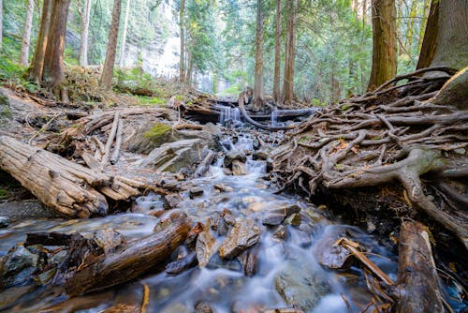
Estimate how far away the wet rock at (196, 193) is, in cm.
422.7
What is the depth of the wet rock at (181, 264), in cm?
234.2
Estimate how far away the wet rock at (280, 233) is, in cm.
294.5
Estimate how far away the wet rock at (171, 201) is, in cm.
375.8
